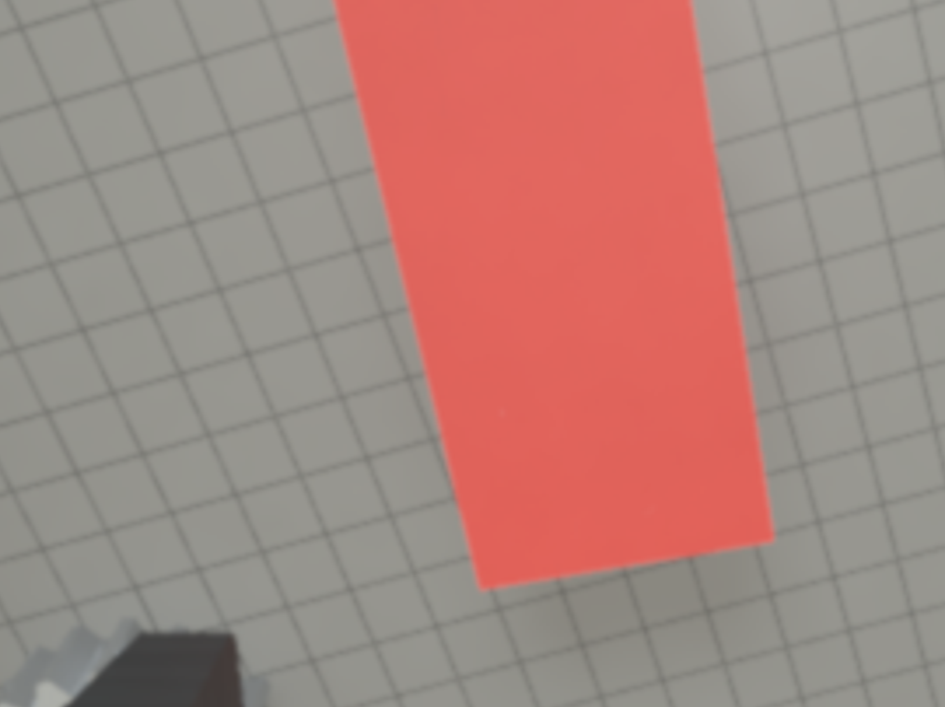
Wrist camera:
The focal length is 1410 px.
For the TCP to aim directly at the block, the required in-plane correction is 16 mm to the left and 22 mm up.
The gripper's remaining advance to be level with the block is 95 mm.
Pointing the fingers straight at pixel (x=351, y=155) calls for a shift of 50 mm to the left and 13 mm up.
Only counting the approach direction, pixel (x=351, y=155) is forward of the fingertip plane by 125 mm.
